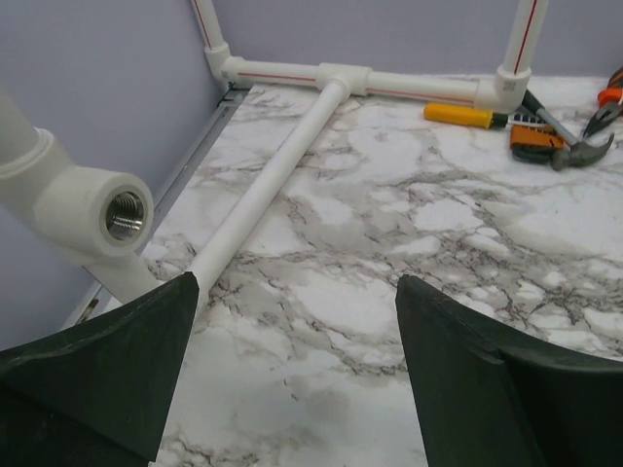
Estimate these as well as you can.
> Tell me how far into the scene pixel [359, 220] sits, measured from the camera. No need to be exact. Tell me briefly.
About 35 cm from the camera.
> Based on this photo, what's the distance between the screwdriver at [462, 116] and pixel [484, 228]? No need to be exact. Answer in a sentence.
It's about 15 cm.
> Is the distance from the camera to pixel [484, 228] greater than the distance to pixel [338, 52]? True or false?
false
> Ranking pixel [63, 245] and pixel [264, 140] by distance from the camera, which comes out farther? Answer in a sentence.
It would be pixel [264, 140].
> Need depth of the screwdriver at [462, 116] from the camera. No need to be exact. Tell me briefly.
Estimated at 42 cm.
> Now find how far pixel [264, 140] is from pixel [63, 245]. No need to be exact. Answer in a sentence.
They're about 30 cm apart.
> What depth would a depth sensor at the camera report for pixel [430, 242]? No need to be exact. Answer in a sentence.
It's about 32 cm away.
